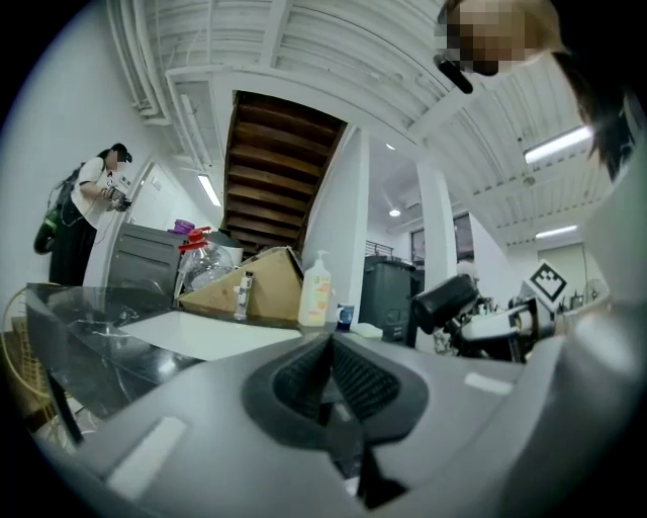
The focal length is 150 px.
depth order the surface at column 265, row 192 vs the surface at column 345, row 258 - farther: The surface at column 265, row 192
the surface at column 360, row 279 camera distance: 41.1 inches
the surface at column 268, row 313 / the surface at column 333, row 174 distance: 78.6 inches
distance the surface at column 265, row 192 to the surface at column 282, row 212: 17.0 inches
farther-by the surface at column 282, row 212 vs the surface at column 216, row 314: 74.8 inches
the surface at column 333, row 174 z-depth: 77.8 inches
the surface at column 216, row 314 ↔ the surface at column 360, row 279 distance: 33.8 inches
